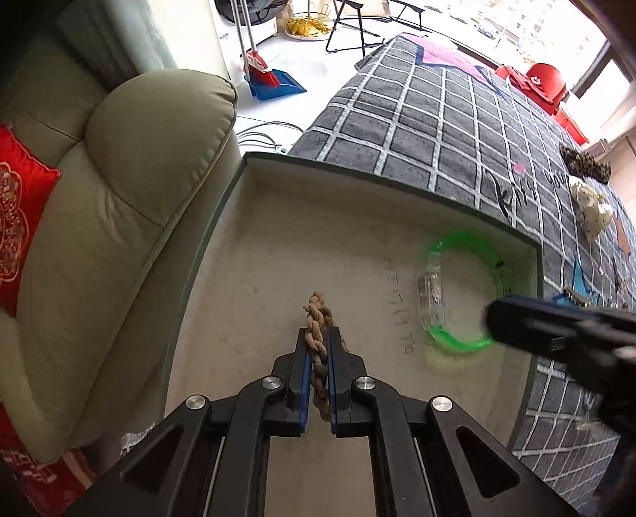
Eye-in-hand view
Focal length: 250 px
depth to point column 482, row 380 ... 0.130 m
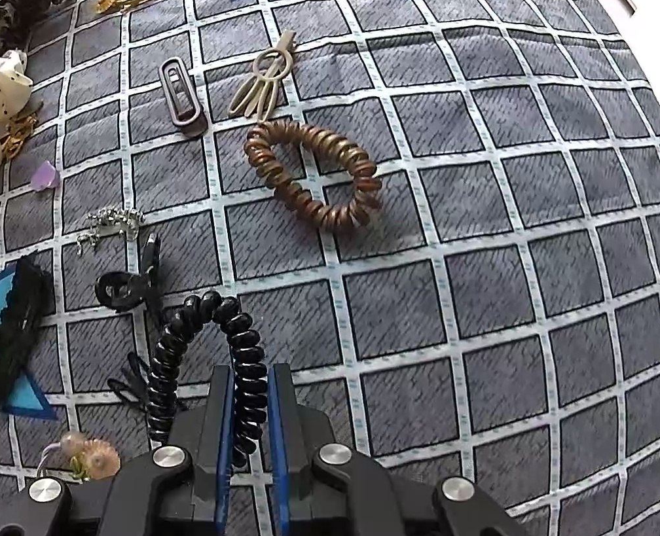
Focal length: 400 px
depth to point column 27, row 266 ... 0.155 m
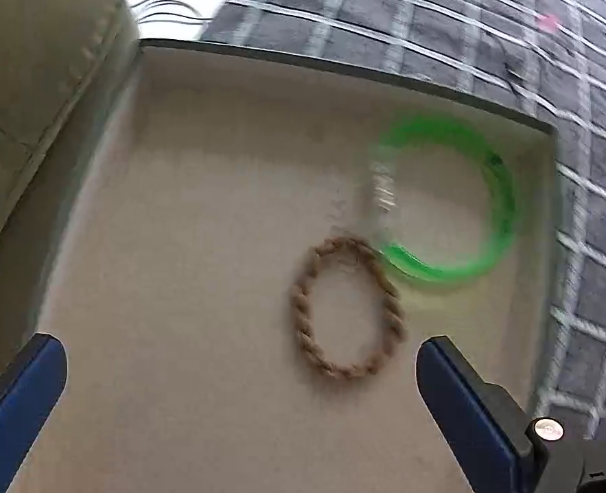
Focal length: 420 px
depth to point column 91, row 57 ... 0.348 m
